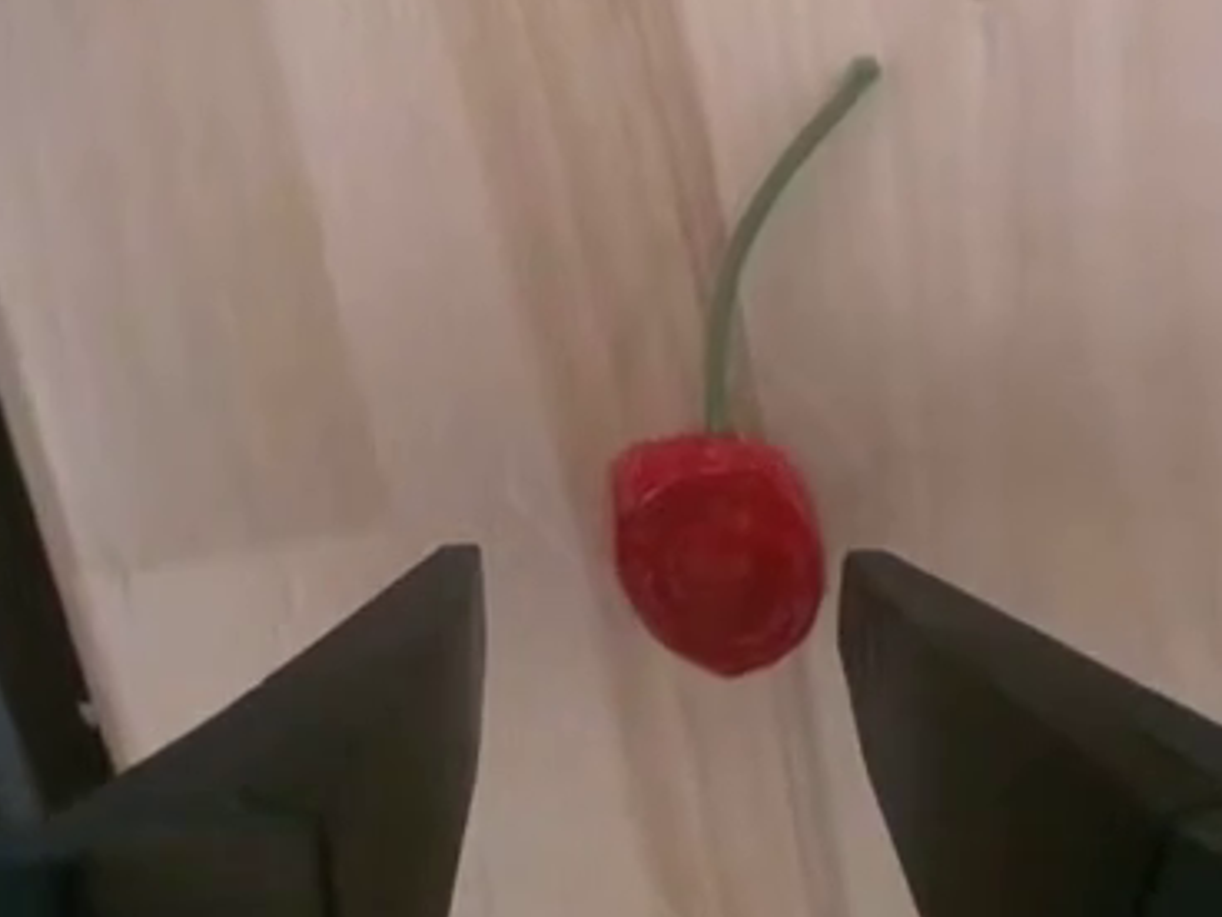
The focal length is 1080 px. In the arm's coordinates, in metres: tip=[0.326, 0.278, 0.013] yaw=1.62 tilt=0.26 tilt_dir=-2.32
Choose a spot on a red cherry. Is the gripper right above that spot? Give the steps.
Red cherry: at (722, 549)
Going straight down, the gripper lands at: (686, 594)
Error right in the picture ≈ 0.004 m
Error up in the picture ≈ 0.005 m
Picture right, in the arm's axes = (cos(yaw), sin(yaw)) = (cos(1.62), sin(1.62)) = (-0.049, 0.999)
Picture up, in the arm's axes = (-sin(yaw), cos(yaw)) = (-0.999, -0.049)
Move = error right × picture right + error up × picture up = 0.004 × (-0.049, 0.999) + 0.005 × (-0.999, -0.049) = (-0.005, 0.004) m
New position = tip + move = (0.326, 0.278) + (-0.005, 0.004) = (0.321, 0.282) m
Length of the move = √((-0.005)² + 0.004²) = 0.006 m
Lined up (within 0.02 m)? 0.006 < 0.02, so yes
